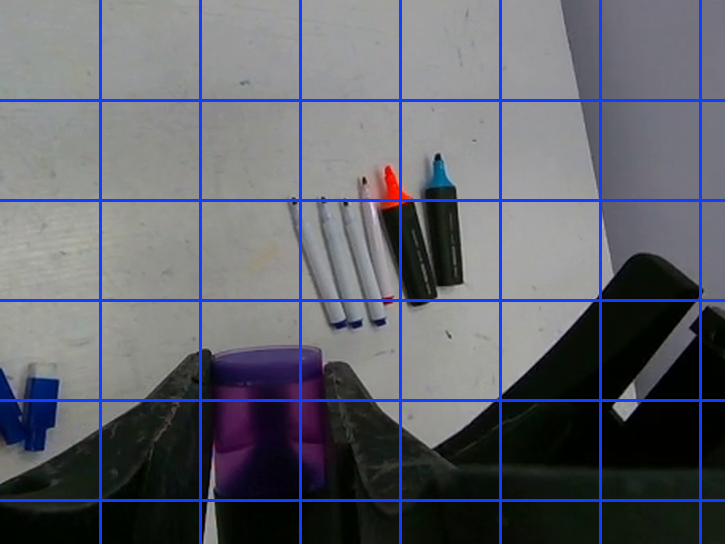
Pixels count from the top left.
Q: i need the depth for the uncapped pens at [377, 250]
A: 16.8 inches
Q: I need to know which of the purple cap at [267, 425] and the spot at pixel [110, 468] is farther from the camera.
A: the purple cap at [267, 425]
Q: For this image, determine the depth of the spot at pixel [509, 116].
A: 22.5 inches
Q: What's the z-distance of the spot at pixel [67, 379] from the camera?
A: 11.2 inches
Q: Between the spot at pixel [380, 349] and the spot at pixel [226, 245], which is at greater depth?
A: the spot at pixel [380, 349]
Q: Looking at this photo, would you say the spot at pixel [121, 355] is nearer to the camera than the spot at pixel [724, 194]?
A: yes
